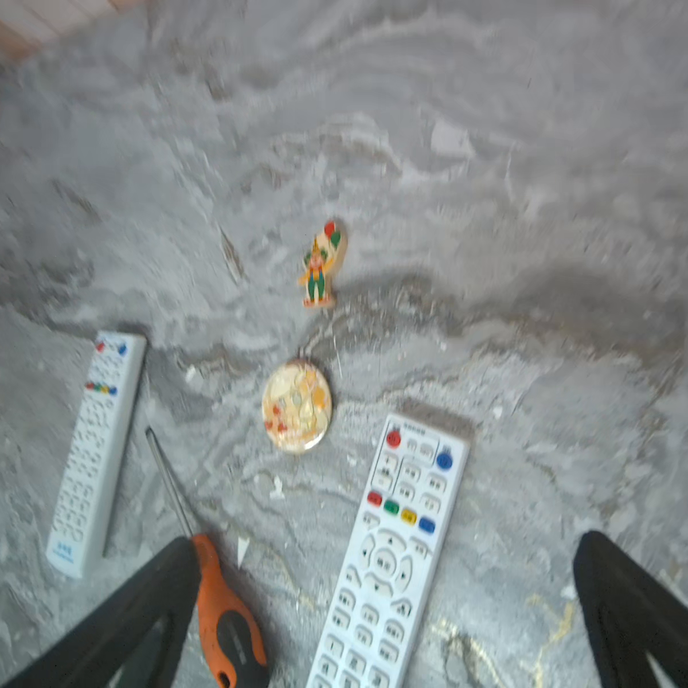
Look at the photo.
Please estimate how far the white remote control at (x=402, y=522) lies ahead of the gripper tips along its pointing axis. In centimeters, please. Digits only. 8.3
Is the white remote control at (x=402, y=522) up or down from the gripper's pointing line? down
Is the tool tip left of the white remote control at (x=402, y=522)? yes
